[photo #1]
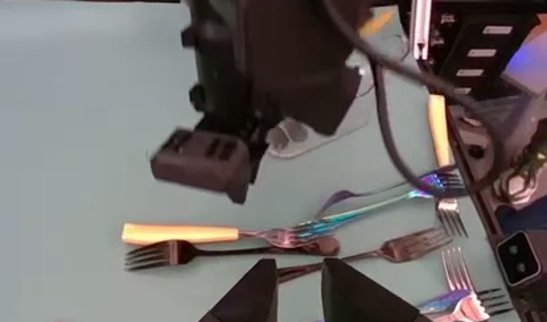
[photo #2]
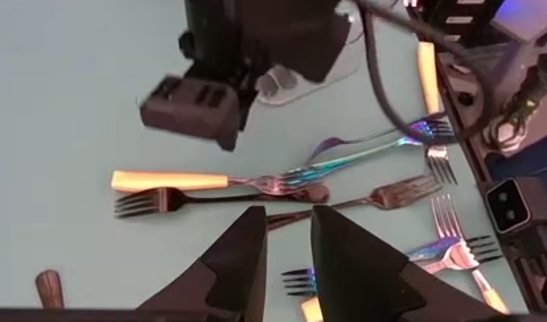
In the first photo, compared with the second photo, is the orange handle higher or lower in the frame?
lower
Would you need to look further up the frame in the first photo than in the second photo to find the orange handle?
no
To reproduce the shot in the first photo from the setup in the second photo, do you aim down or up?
up
